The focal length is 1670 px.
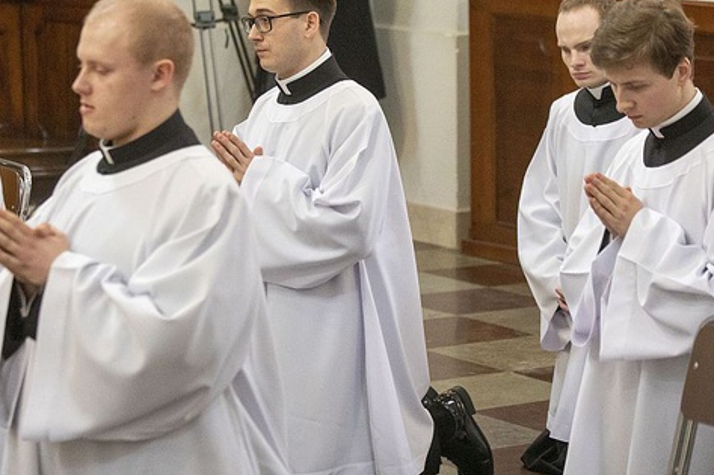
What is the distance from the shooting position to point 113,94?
10.6 ft

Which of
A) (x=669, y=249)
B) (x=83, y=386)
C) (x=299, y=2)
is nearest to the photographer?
(x=83, y=386)

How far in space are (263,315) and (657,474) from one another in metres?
1.19

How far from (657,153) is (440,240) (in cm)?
559

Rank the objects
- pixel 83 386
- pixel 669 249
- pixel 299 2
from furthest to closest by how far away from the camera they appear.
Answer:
1. pixel 299 2
2. pixel 669 249
3. pixel 83 386

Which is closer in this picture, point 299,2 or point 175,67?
point 175,67

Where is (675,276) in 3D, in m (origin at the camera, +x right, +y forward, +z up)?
(0.75, 3.93, -0.09)

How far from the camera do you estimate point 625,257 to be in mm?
4013

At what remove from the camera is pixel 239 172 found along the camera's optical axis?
186 inches

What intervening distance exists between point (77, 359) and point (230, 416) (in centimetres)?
35

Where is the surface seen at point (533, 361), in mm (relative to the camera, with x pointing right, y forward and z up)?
(742, 7053, -520)

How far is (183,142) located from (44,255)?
1.19 feet

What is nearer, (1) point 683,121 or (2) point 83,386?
(2) point 83,386

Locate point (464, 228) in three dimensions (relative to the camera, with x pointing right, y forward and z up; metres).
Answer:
(0.62, 9.64, 0.05)

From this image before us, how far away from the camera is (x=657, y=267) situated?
13.0 feet

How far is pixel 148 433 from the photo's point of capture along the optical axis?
10.5 ft

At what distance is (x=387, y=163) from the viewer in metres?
4.84

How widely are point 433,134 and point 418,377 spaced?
4717mm

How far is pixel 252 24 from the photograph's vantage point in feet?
16.2

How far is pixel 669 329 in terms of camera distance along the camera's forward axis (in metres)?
3.99

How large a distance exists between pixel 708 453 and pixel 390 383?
43.4 inches

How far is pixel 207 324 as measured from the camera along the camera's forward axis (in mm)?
3144

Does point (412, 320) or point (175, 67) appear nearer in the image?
point (175, 67)
